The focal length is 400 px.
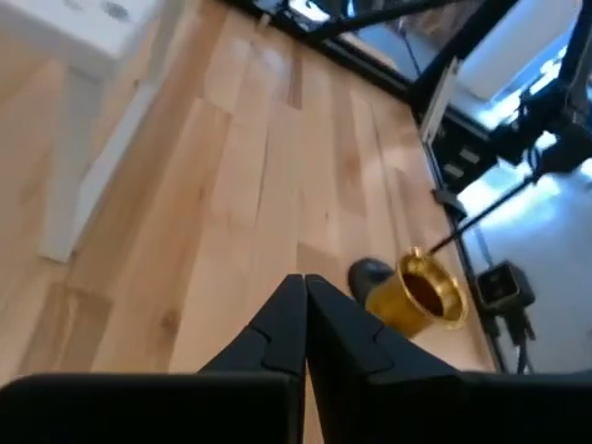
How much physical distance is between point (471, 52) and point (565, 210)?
3.626 metres

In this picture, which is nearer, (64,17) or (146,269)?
(64,17)

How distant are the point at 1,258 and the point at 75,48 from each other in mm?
152

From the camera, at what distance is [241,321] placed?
28.7cm

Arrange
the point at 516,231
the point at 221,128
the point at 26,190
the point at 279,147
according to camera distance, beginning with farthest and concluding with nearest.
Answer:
the point at 516,231 > the point at 279,147 > the point at 221,128 > the point at 26,190

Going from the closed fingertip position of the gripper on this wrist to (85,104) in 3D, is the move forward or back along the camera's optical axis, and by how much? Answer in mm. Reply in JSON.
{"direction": "forward", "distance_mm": 46}

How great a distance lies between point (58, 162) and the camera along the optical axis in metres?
0.177

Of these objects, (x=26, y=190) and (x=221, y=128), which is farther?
(x=221, y=128)

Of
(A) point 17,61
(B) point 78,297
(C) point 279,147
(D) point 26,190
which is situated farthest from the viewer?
(C) point 279,147

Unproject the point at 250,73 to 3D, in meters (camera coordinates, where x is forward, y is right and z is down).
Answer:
(0.524, -0.060, -0.195)

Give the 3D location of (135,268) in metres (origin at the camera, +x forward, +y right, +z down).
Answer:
(0.267, -0.111, 0.032)

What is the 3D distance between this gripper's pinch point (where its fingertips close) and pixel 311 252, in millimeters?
266

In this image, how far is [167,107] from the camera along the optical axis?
391 millimetres

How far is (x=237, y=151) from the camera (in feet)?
1.346

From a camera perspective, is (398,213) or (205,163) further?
(398,213)

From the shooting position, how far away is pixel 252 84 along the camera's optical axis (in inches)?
20.09

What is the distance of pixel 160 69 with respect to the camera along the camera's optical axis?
1.266 ft

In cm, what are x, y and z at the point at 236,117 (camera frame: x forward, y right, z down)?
(44.5, -6.8, -11.7)

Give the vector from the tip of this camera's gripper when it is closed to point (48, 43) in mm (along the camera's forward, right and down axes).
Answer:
(27, -91, -84)

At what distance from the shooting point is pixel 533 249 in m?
2.789

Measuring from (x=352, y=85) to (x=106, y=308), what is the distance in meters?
0.570

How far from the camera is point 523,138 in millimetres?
832

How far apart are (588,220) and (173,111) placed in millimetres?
4394

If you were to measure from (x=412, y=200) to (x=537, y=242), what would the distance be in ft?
9.283

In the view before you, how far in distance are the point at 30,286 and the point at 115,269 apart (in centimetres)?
5.1

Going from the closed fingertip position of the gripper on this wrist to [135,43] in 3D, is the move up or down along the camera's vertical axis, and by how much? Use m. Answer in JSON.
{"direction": "up", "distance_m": 0.095}

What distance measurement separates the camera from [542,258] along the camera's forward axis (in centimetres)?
279.2
